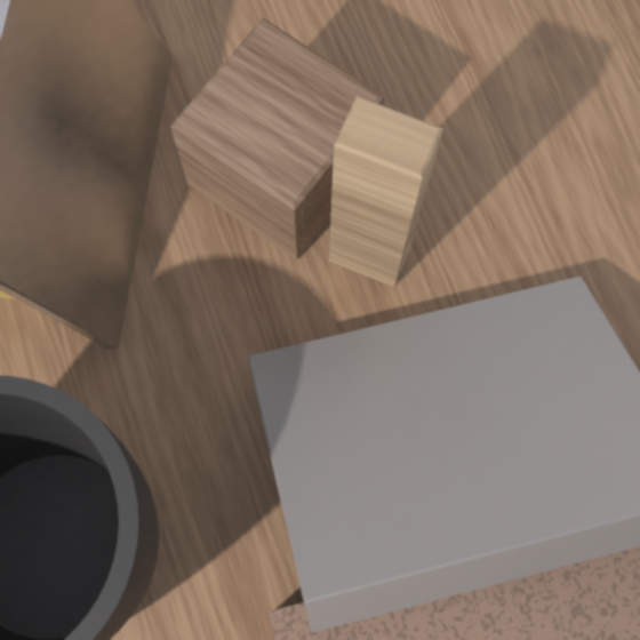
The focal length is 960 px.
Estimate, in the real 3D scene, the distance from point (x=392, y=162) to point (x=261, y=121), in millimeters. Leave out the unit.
57
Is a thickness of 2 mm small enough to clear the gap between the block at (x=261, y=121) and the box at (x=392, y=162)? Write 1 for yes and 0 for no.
1
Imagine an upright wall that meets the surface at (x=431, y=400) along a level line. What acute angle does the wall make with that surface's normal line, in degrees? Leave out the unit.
28
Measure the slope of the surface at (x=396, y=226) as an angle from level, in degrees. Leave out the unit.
90
